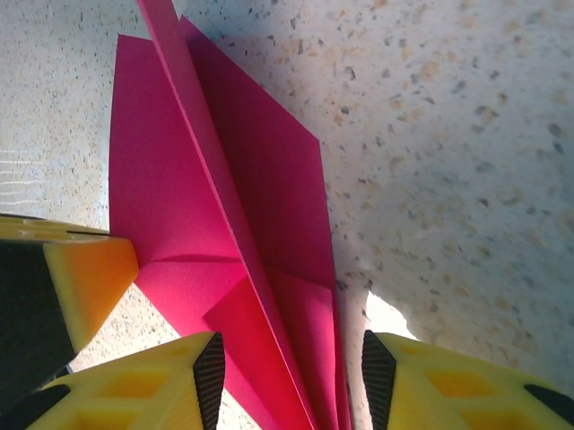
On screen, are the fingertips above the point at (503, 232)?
no

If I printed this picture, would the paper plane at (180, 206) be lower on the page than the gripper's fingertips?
no

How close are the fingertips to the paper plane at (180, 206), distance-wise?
approx. 7.2 cm

